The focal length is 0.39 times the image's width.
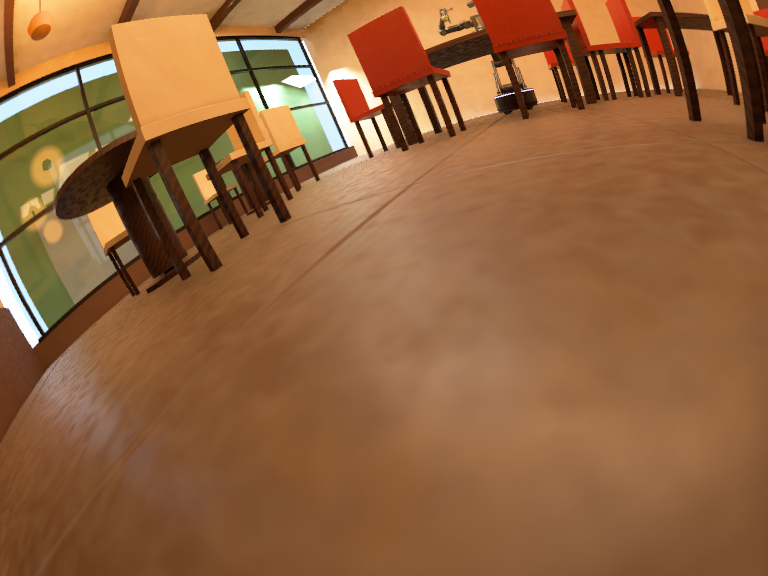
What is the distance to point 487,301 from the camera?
0.657 feet

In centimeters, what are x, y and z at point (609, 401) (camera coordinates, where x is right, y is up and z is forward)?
(10.1, -5.1, 10.0)

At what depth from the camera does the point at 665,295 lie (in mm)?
125

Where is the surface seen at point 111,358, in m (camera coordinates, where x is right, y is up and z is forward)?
(-0.700, -0.181, 0.524)

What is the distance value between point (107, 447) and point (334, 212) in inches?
27.56

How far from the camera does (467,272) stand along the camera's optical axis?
9.62 inches

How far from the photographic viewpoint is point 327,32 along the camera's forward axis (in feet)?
19.03

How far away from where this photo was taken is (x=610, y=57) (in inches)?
139.82

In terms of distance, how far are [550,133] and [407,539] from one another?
102.8 centimetres

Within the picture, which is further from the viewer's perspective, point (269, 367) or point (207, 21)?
point (207, 21)

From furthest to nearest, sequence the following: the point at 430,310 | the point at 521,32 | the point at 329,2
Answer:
1. the point at 329,2
2. the point at 521,32
3. the point at 430,310

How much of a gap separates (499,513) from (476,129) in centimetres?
217.2

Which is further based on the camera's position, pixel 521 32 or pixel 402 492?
pixel 521 32

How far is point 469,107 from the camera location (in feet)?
19.00

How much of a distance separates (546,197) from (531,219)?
0.07m

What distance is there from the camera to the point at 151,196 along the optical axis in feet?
4.26

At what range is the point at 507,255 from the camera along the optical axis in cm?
24.2

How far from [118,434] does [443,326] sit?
37.7 centimetres

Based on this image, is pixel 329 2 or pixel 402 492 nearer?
pixel 402 492

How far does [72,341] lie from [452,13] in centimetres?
908.9

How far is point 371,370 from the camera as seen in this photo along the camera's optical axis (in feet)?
0.61

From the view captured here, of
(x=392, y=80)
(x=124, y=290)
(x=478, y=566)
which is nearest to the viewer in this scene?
(x=478, y=566)

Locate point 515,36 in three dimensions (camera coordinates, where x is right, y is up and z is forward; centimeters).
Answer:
(77.5, 148.3, 119.3)
